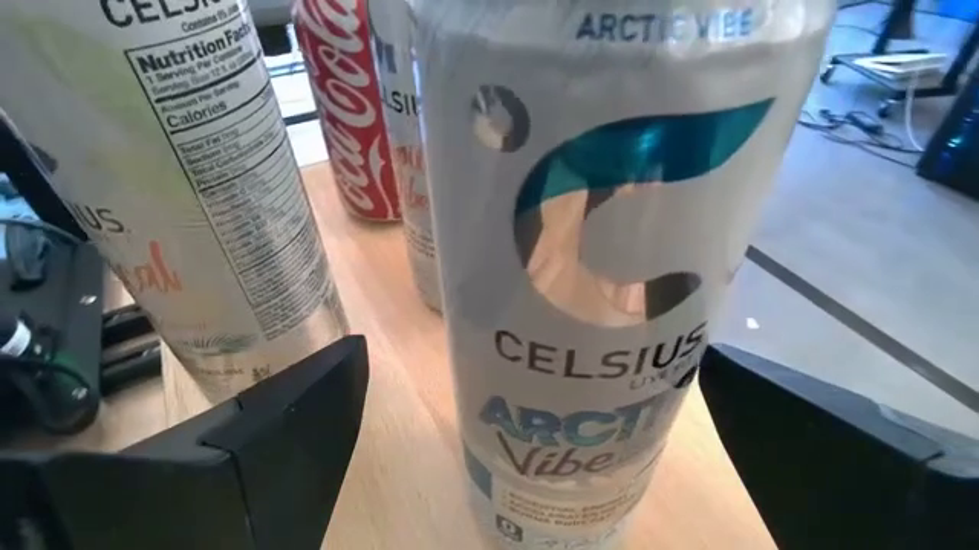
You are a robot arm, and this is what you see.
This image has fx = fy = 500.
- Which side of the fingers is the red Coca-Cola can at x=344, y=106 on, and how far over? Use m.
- Left by 0.081 m.
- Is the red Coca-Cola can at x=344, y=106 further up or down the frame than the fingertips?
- Up.
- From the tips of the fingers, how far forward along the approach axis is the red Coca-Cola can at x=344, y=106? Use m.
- About 0.145 m.
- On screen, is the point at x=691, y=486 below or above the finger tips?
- Below.
